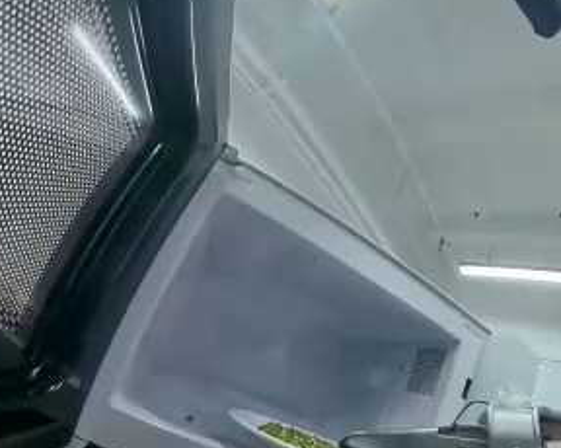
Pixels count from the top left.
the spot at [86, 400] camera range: 5.9in
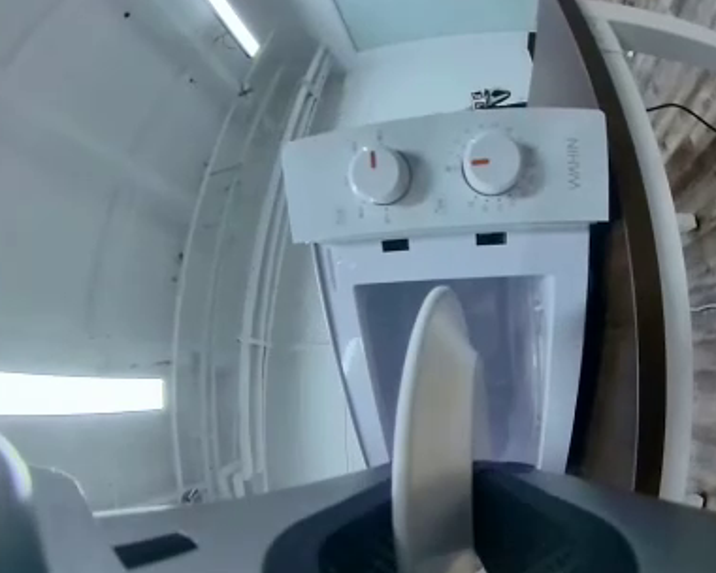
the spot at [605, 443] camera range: 6.2in
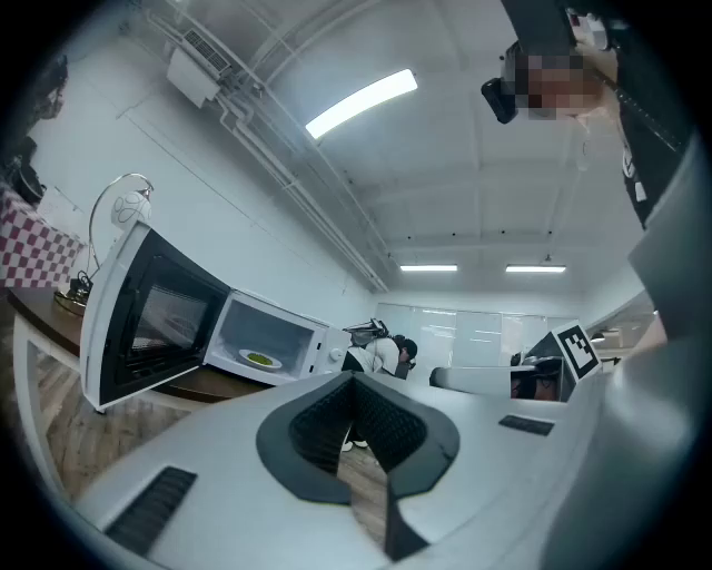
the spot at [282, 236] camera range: 104.1in
